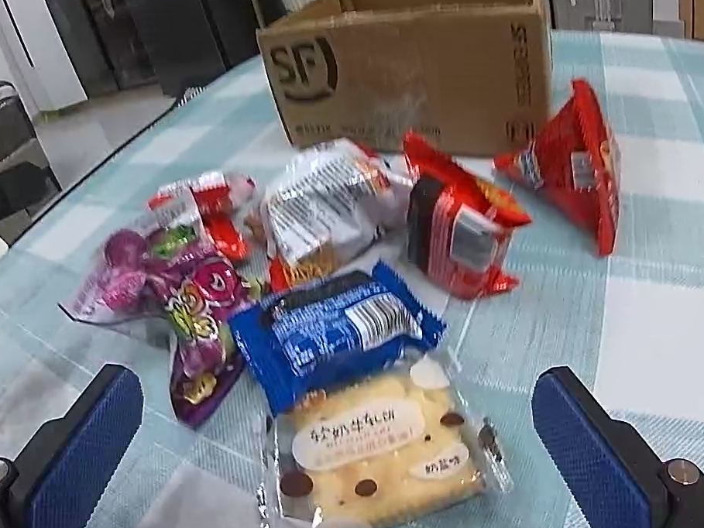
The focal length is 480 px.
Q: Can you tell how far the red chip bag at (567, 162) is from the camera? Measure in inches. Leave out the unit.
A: 9
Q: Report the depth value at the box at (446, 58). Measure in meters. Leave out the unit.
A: 0.28
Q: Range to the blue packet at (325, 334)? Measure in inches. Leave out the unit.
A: 7
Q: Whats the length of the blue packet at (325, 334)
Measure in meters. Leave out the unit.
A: 0.08
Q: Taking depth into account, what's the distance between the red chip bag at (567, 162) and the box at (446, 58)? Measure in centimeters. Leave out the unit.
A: 11
